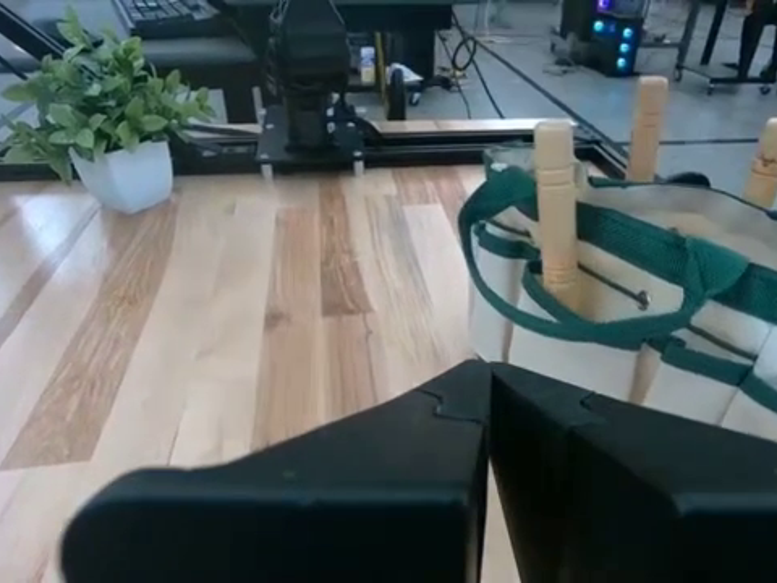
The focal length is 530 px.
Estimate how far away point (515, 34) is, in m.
5.370
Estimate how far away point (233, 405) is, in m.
0.334
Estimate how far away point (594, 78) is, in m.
4.682
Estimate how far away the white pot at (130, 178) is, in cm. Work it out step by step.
Real span ≈ 6.5 cm
Edges: (120, 150), (127, 213)
Span in the image = √((127 − 120)² + (213 − 150)²) = 63 px
Distance = focal length × real span / span in the image = 530 × 6.5 / 63 = 54.7 cm
